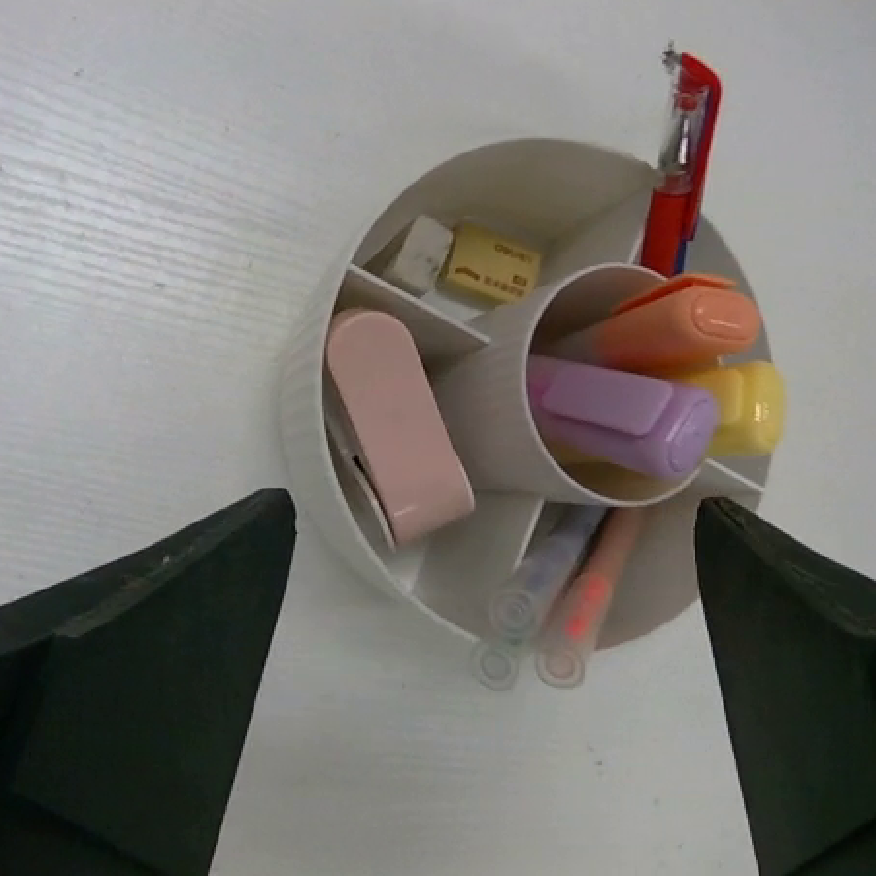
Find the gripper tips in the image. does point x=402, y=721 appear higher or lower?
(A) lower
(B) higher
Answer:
A
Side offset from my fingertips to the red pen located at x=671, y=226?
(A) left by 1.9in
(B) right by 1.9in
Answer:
B
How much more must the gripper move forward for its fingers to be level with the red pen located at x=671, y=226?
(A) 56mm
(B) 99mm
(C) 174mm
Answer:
B
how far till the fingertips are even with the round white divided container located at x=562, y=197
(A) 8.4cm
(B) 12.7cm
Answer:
B
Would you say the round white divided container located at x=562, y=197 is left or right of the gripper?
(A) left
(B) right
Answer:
B
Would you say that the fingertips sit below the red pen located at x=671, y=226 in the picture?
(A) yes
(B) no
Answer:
A
